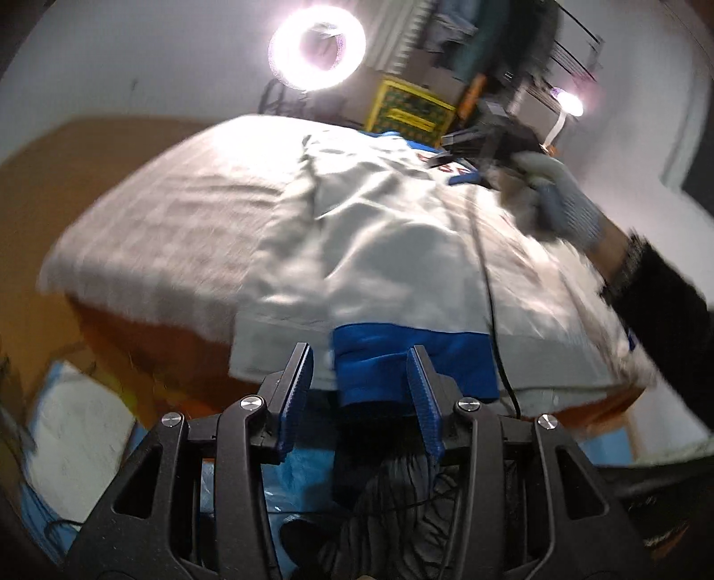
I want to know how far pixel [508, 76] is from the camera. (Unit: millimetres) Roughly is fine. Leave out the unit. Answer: 718
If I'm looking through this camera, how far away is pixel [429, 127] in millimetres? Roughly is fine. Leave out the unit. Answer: 1041
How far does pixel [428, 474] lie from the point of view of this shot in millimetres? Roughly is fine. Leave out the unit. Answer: 265
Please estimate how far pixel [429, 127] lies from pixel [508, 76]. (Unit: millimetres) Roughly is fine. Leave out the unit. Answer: 441
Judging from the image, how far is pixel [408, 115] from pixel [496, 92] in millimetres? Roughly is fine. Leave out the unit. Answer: 414
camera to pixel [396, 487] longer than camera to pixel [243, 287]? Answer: Yes
